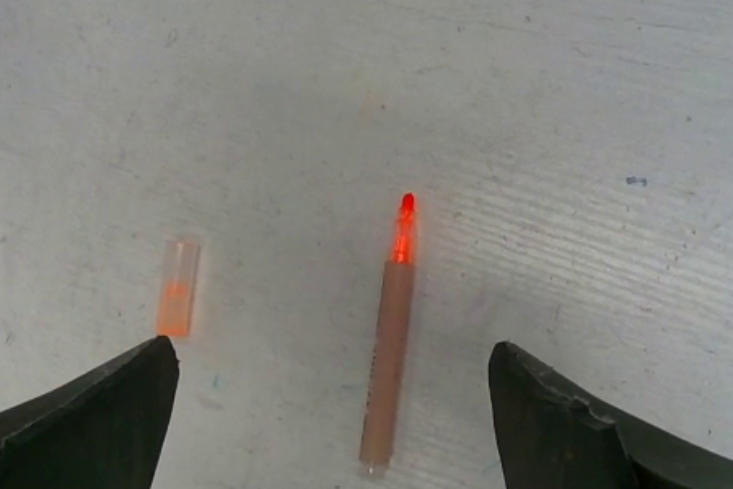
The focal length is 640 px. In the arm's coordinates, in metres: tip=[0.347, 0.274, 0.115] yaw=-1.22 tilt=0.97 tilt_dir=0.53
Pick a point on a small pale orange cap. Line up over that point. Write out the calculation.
Small pale orange cap: at (176, 289)
Where the gripper would land: (402, 346)
Error right in the image ≈ -0.094 m
Error up in the image ≈ 0.023 m
Image right, in the arm's axes = (cos(yaw), sin(yaw)) = (cos(-1.22), sin(-1.22)) = (0.344, -0.939)
Image up, in the arm's axes = (-sin(yaw), cos(yaw)) = (0.939, 0.344)
Move = error right × image right + error up × image up = -0.094 × (0.344, -0.939) + 0.023 × (0.939, 0.344) = (-0.011, 0.096) m
Goal = tip + move = (0.347, 0.274) + (-0.011, 0.096) = (0.336, 0.370) m
Distance to move = √((-0.011)² + 0.096²) = 0.097 m
Lined up to begin with (within 0.02 m)? 0.097 ≥ 0.02, so no
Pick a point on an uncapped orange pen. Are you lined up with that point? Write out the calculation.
Uncapped orange pen: at (385, 359)
Where the gripper would land: (402, 346)
Error right in the image ≈ -0.006 m
Error up in the image ≈ -0.004 m
Image right, in the arm's axes = (cos(yaw), sin(yaw)) = (cos(-1.22), sin(-1.22)) = (0.344, -0.939)
Image up, in the arm's axes = (-sin(yaw), cos(yaw)) = (0.939, 0.344)
Move = error right × image right + error up × image up = -0.006 × (0.344, -0.939) + (-0.004) × (0.939, 0.344) = (-0.006, 0.004) m
Goal = tip + move = (0.347, 0.274) + (-0.006, 0.004) = (0.341, 0.278) m
Distance to move = √((-0.006)² + 0.004²) = 0.007 m
Lined up (within 0.02 m)? 0.007 < 0.02, so yes
